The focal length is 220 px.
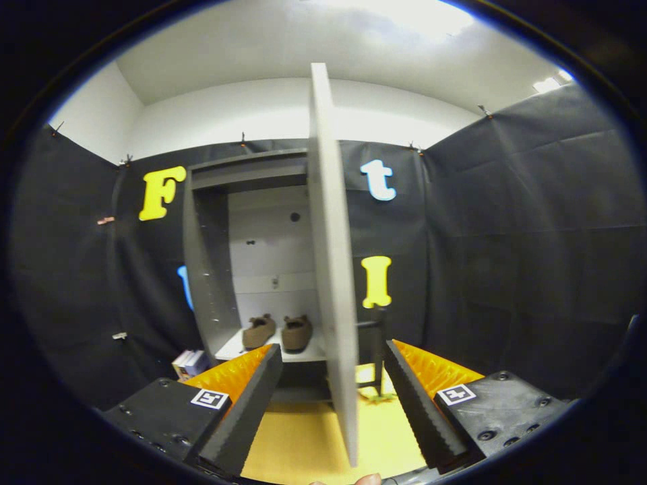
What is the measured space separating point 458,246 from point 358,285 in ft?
1.766

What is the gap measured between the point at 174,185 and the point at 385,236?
1.107m

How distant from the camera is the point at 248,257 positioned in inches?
30.86

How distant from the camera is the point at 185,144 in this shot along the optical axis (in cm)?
99.9

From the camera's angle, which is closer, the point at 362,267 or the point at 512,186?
the point at 512,186

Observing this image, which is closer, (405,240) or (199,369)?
(199,369)

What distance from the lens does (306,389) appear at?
1.845 ft

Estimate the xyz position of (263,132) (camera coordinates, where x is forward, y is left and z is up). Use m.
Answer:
(1.055, 0.339, 0.704)

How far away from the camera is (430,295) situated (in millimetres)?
1041

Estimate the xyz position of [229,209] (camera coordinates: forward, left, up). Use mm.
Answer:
(795, 364, 147)

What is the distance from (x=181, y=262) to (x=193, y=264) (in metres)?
0.437

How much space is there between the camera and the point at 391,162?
1105 mm

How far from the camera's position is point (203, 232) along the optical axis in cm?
60.0

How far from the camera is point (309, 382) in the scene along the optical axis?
60.4cm

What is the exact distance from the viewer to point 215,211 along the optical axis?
68.8 cm

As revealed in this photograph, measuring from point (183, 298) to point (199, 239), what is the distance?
1.578 feet

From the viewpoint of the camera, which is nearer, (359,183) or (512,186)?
(512,186)

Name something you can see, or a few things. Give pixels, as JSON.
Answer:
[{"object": "brightly lit white ceiling", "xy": [301, 40]}, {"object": "floor", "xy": [301, 438]}]
